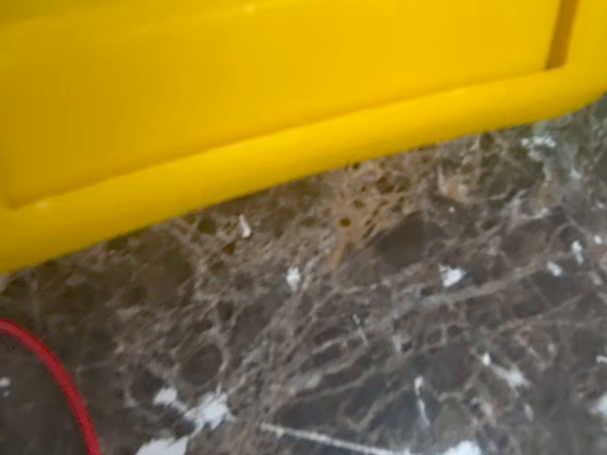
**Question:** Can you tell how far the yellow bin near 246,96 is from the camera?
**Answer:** approx. 8.0 cm

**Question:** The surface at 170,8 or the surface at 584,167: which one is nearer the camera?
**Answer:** the surface at 170,8

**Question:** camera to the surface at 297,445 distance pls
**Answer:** approx. 10.5 cm

